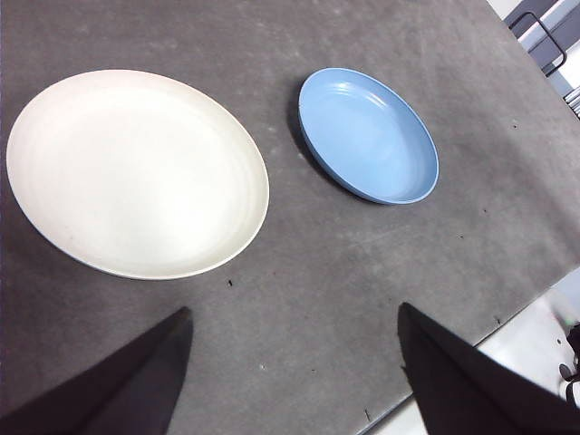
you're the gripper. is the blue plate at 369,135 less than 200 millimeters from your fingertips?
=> No
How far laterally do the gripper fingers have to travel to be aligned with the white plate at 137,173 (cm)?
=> I'd say 13.7 centimeters to the left.
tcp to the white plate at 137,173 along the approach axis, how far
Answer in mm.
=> I'd say 238 millimeters.
